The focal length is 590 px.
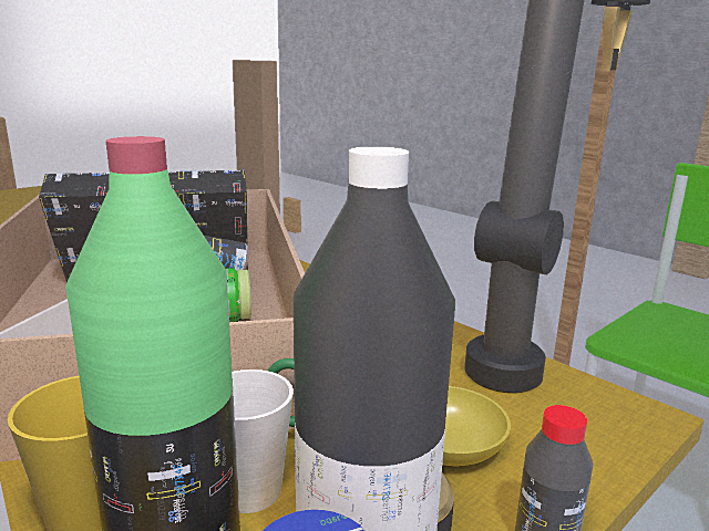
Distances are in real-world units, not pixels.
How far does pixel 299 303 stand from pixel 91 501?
0.243m

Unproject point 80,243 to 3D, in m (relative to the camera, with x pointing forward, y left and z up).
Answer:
(0.898, 0.416, 0.033)

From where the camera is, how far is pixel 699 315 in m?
1.586

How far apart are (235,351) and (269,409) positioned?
0.072 m

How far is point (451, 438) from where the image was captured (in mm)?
582

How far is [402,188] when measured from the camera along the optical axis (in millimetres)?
294

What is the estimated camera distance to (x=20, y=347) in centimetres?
51.1

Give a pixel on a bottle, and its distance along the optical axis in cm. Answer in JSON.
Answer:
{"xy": [555, 474], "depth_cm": 41.8}

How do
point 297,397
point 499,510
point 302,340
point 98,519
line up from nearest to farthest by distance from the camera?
point 302,340 → point 297,397 → point 98,519 → point 499,510

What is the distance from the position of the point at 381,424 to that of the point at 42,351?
1.179 feet

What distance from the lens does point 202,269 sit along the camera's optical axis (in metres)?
0.326

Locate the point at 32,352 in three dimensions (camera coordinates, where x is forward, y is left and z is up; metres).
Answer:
(0.515, 0.280, -0.076)

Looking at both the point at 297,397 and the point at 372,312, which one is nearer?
the point at 372,312

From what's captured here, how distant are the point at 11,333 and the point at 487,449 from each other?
20.60 inches

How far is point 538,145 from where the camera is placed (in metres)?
0.605

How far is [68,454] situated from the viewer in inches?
15.55

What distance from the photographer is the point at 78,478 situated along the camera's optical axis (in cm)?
40.5

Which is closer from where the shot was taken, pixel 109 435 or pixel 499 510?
pixel 109 435
